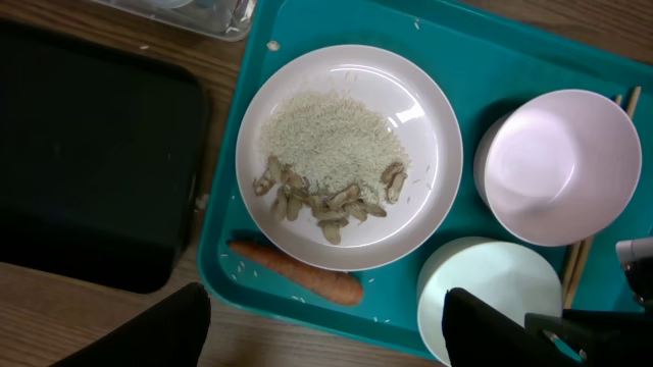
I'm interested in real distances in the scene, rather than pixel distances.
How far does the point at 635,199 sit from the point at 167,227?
43.0cm

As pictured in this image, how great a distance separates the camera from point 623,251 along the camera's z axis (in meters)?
0.204

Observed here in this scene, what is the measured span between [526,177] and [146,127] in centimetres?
33.7

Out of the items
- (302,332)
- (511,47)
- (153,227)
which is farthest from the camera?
(302,332)

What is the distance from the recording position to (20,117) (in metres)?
0.280

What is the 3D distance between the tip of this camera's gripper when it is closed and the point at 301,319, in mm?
233

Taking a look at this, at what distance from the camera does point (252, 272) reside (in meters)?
0.312

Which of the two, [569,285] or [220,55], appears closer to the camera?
[220,55]

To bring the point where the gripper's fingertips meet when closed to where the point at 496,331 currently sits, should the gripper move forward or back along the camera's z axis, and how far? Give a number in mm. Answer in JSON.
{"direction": "back", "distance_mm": 27}

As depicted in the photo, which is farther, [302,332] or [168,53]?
[302,332]

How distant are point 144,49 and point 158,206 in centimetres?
13.4

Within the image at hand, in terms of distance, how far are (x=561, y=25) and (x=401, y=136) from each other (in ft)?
0.535

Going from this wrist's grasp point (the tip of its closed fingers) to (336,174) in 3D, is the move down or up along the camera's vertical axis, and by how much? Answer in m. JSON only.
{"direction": "up", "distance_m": 0.042}

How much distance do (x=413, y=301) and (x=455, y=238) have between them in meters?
0.073

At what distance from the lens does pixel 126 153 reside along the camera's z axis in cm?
28.7

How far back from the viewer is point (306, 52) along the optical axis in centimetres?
27.5

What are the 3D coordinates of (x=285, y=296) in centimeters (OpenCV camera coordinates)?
(-4.0, 10.7, 31.7)

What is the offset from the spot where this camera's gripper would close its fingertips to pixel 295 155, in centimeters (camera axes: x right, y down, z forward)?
(-2.6, -5.8, 18.4)

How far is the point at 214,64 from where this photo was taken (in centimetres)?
27.8

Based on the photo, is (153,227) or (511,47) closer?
(511,47)

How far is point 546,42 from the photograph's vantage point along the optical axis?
26.5cm

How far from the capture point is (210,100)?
0.928 ft

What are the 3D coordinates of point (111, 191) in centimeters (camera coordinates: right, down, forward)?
(-19.2, 0.6, 29.3)

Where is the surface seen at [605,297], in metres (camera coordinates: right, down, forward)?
(0.272, 0.110, 0.321)

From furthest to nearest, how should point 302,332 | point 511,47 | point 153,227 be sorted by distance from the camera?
1. point 302,332
2. point 153,227
3. point 511,47

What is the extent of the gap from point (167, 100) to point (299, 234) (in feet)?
0.531

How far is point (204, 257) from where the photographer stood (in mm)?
295
